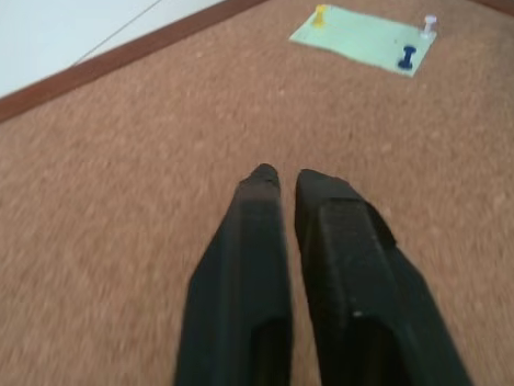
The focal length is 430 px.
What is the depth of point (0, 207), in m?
0.178
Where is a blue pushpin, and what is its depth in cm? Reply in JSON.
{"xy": [406, 63], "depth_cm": 23.4}
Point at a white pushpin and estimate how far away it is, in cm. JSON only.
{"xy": [430, 19], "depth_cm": 24.7}
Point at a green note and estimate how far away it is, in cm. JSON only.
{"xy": [368, 40], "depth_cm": 25.6}
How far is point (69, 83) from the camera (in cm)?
23.3
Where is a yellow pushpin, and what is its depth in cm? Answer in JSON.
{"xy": [318, 21], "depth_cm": 27.2}
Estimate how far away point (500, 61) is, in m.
0.237
